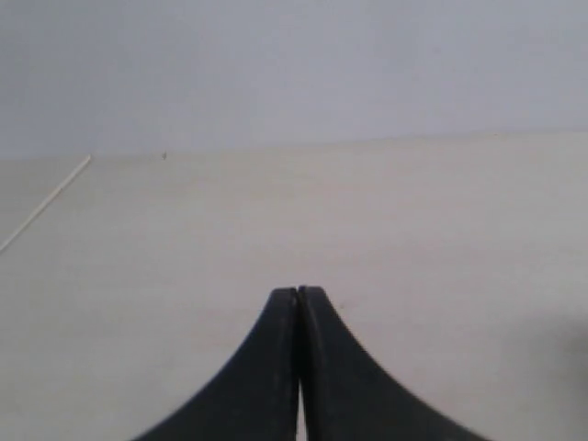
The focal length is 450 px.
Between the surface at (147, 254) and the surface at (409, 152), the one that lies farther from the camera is the surface at (409, 152).
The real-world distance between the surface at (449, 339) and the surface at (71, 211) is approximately 444 mm.
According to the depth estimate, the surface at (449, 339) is 343 mm from the camera.
